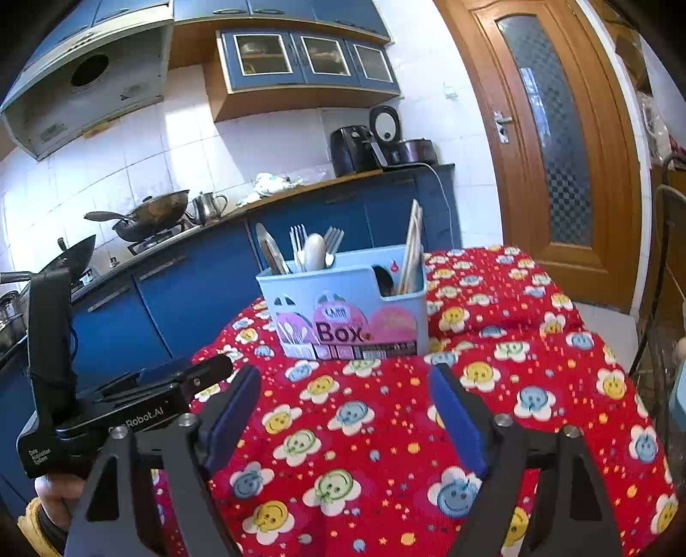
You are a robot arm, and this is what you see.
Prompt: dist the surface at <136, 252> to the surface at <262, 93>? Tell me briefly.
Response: I'd say 85.4 centimetres.

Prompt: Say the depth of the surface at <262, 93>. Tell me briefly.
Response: Looks like 86.6 centimetres.

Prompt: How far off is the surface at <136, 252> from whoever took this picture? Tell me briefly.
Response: The surface at <136, 252> sits about 74.3 centimetres away.

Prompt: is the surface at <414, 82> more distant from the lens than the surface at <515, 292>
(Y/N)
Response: Y

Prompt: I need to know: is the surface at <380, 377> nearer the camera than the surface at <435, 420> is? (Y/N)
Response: N

